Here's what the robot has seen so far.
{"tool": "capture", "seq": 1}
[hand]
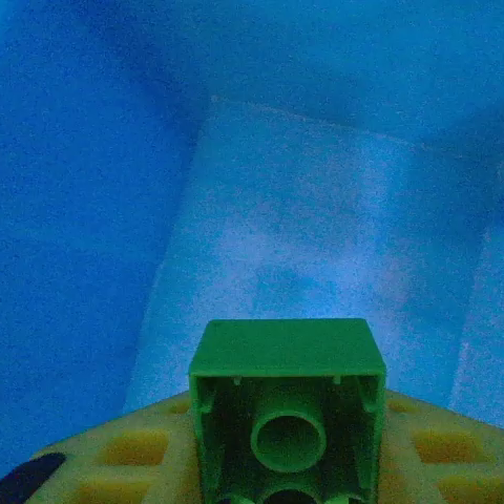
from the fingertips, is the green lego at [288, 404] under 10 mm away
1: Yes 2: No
2: No
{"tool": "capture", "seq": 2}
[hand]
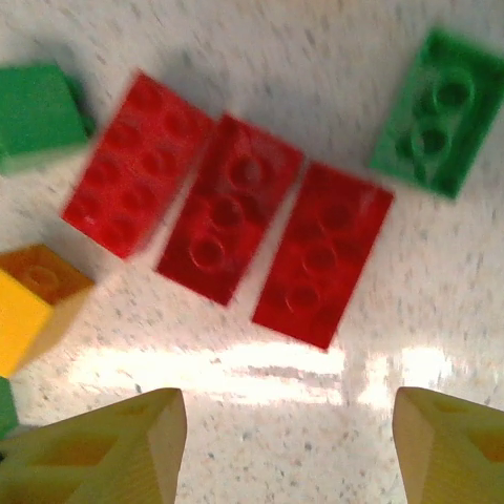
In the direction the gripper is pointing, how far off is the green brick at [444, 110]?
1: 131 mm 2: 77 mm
2: 77 mm
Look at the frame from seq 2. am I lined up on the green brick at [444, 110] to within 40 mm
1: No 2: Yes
1: No
